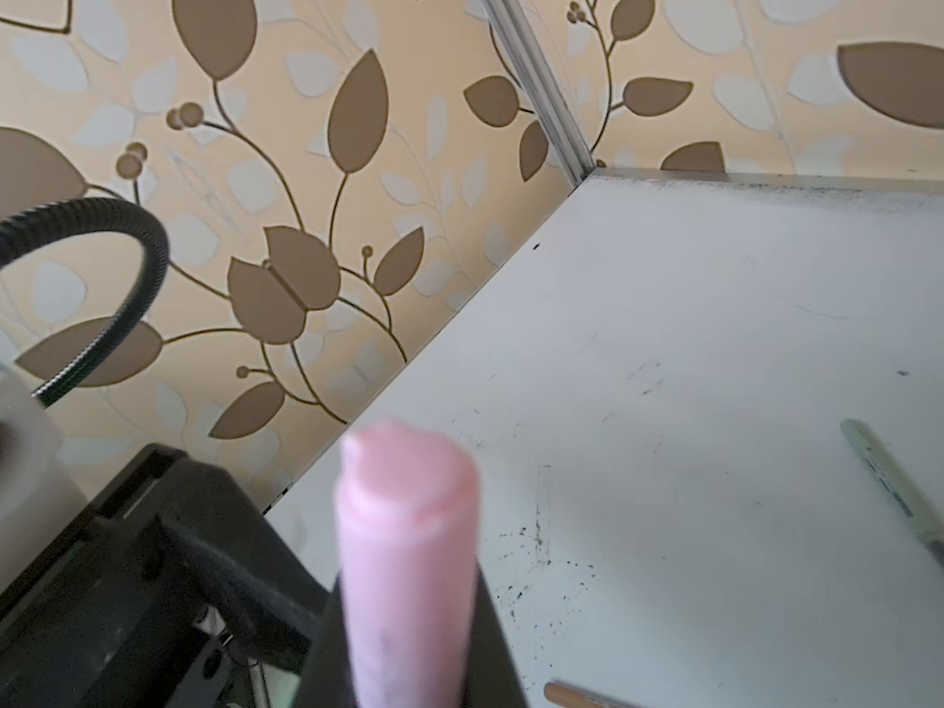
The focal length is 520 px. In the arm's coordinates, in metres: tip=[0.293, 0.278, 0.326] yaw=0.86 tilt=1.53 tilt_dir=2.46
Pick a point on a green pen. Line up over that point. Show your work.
Green pen: at (924, 520)
Spot straight below the gripper: below the picture
Offset right in the picture ≈ 0.156 m
Offset up in the picture ≈ 0.148 m
Picture right, in the arm's axes = (cos(yaw), sin(yaw)) = (cos(0.86), sin(0.86)) = (0.652, 0.758)
Picture up, in the arm's axes = (-sin(yaw), cos(yaw)) = (-0.758, 0.652)
Move = offset right × picture right + offset up × picture up = 0.156 × (0.652, 0.758) + 0.148 × (-0.758, 0.652) = (-0.010, 0.215) m
Goal = tip + move = (0.293, 0.278) + (-0.010, 0.215) = (0.283, 0.493) m
Distance to move = √((-0.010)² + 0.215²) = 0.215 m
Lined up before the move (within 0.02 m)? 0.215 ≥ 0.02, so no
